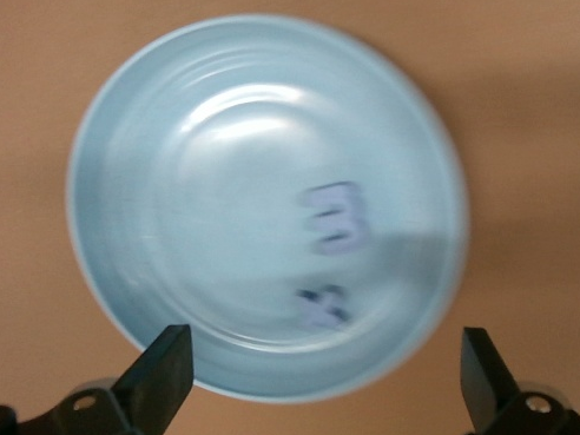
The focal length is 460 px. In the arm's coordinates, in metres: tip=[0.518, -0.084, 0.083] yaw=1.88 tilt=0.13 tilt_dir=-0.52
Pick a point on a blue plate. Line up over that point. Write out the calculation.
Blue plate: at (269, 197)
Spot straight below the gripper: (350, 268)
Error right in the image ≈ -0.042 m
Error up in the image ≈ 0.040 m
Image right, in the arm's axes = (cos(yaw), sin(yaw)) = (cos(1.88), sin(1.88)) = (-0.304, 0.953)
Image up, in the arm's axes = (-sin(yaw), cos(yaw)) = (-0.953, -0.304)
Move = error right × image right + error up × image up = -0.042 × (-0.304, 0.953) + 0.040 × (-0.953, -0.304) = (-0.025, -0.052) m
Target = tip + move = (0.518, -0.084) + (-0.025, -0.052) = (0.493, -0.136) m
Distance to move = √((-0.025)² + (-0.052)²) = 0.058 m
Lined up before moving (within 0.02 m)? 0.058 ≥ 0.02, so no
